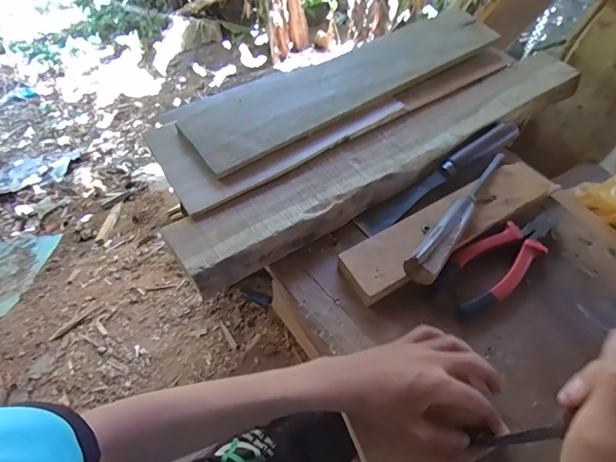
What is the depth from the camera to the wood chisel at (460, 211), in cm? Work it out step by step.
Opposite edges: (504, 155), (408, 277)
True size parallel to the image plane ≈ 17.2 cm
Size in the image = √((504 - 408)² + (277 - 155)²) = 155 px
Focal length ≈ 400 px
Distance from the camera = focal length · true size / size in the image = 400 · 17.2 / 155 = 44.4 cm
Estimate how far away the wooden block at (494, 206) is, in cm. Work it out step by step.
Opposite edges: (350, 283), (534, 168)
True size parallel to the image plane ≈ 24.8 cm
Size in the image = √((534 - 350)² + (283 - 168)²) = 217 px
Distance from the camera = focal length · true size / size in the image = 400 · 24.8 / 217 = 45.7 cm
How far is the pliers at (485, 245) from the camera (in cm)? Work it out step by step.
Opposite edges: (429, 296), (557, 222)
True size parallel to the image plane ≈ 16.5 cm
Size in the image = √((557 - 429)² + (296 - 222)²) = 148 px
Distance from the camera = focal length · true size / size in the image = 400 · 16.5 / 148 = 44.6 cm
